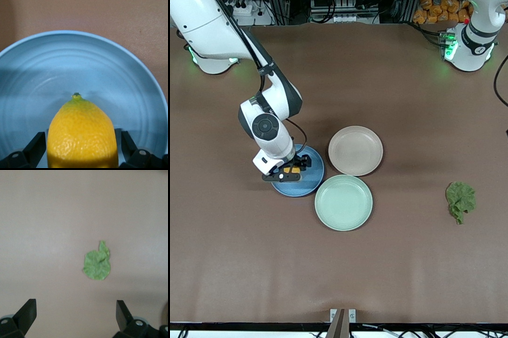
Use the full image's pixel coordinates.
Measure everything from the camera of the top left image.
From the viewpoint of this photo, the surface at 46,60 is thirteen centimetres away.
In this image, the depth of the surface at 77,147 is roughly nine centimetres.
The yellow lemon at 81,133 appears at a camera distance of ten centimetres.
